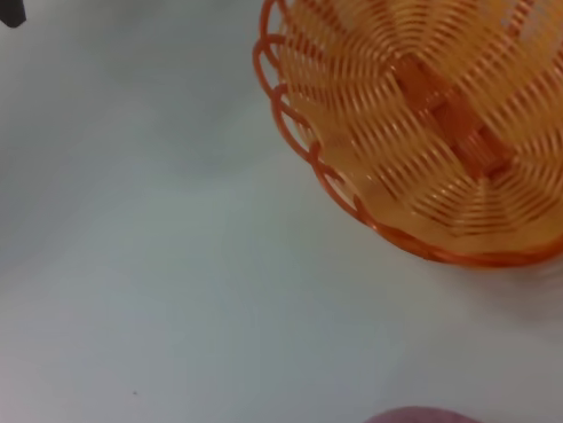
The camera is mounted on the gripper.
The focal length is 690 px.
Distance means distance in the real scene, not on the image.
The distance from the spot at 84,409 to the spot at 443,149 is 18.1 centimetres.
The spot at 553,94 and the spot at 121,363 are 20.3 centimetres apart.
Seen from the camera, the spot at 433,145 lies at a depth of 27.9 centimetres.
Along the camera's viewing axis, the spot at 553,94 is 26.6 centimetres out.
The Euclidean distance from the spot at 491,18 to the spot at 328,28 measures 6.8 centimetres.
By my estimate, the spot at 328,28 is 30.7 centimetres from the camera.
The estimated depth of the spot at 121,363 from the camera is 29.1 centimetres.
